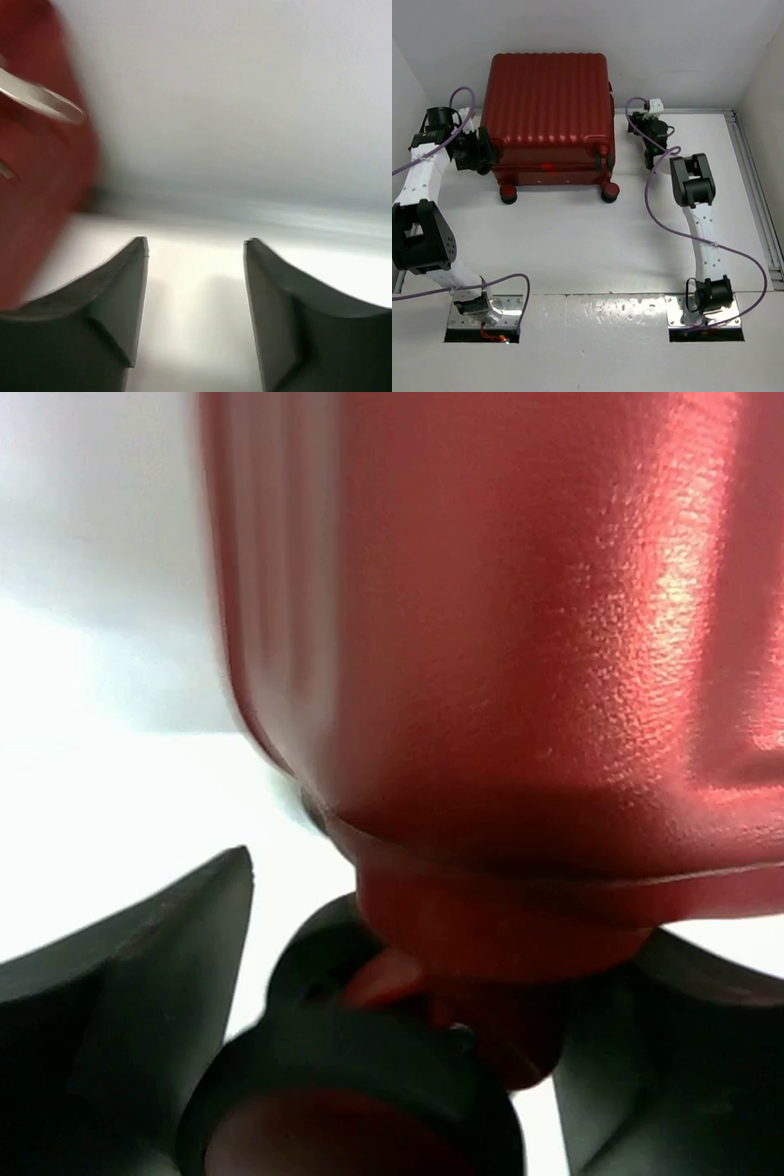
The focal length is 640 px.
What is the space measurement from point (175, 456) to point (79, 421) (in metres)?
0.035

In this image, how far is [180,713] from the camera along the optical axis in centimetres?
27.9

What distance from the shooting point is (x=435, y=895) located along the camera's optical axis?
0.083 metres

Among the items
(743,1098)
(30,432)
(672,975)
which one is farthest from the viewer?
(30,432)

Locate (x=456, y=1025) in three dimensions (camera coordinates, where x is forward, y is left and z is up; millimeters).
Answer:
(91, -9, -35)

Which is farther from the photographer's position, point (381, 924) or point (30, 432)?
point (30, 432)

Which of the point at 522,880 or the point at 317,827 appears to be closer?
the point at 522,880

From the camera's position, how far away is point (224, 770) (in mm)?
289

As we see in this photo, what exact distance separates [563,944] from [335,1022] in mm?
34

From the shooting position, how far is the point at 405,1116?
0.264 ft

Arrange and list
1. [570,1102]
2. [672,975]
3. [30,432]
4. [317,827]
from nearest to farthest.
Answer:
[672,975]
[570,1102]
[30,432]
[317,827]

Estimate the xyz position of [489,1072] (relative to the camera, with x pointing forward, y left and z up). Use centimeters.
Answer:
(8.9, -1.4, -4.1)

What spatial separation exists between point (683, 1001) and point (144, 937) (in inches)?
2.84

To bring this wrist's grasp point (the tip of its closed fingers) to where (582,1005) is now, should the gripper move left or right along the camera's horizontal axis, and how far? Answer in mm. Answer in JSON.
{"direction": "right", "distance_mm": 30}

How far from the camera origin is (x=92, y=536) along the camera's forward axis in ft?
0.836

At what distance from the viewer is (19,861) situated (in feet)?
0.919

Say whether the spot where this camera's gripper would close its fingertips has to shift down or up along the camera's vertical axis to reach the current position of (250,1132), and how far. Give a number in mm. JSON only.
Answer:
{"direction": "down", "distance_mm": 28}

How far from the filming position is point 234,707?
0.928 ft

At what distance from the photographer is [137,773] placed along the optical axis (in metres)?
0.281

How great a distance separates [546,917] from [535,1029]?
22 millimetres

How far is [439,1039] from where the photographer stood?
0.290ft

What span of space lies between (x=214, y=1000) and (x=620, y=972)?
7.6 cm

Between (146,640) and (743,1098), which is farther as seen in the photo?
(146,640)

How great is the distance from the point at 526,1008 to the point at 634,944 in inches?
0.70

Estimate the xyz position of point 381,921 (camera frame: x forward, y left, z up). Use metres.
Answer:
(0.088, 0.001, -0.019)

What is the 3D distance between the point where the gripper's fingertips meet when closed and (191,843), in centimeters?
17.1

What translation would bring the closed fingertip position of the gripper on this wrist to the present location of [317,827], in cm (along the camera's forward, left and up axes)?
(15.7, 3.4, -0.1)
